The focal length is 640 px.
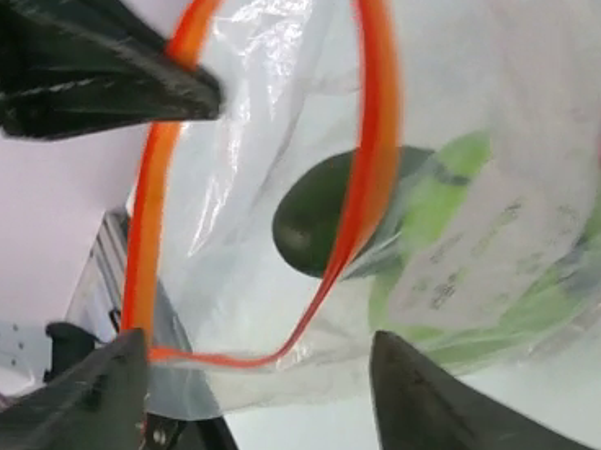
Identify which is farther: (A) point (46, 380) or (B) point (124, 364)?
(A) point (46, 380)

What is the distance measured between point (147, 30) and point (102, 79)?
2.6 cm

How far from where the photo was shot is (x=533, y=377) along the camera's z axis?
356 millimetres

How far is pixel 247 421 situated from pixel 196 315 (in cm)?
14.9

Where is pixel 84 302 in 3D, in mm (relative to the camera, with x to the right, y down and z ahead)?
(-329, 118, 948)

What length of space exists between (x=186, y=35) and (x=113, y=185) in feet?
2.344

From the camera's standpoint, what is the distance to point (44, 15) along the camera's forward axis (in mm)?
230

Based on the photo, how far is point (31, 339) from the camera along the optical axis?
2.015ft

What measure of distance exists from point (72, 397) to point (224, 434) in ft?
1.728

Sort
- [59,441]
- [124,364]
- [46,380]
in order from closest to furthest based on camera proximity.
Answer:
[59,441] < [124,364] < [46,380]

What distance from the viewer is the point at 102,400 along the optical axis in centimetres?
10.2

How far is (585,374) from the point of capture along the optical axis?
0.334 m

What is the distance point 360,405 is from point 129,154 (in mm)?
586

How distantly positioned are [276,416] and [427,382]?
45.0 centimetres

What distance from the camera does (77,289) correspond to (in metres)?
0.985

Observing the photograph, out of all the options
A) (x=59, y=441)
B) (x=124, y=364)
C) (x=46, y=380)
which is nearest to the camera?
(x=59, y=441)

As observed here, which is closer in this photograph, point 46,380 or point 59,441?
point 59,441

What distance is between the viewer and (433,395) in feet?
0.330

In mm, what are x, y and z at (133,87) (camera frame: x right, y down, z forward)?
(-67, -55, 255)

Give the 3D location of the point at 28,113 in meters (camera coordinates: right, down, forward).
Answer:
(-0.111, -0.046, 0.257)

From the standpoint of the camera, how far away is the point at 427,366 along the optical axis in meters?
0.116

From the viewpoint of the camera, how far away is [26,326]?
0.615 metres

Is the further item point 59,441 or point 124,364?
point 124,364
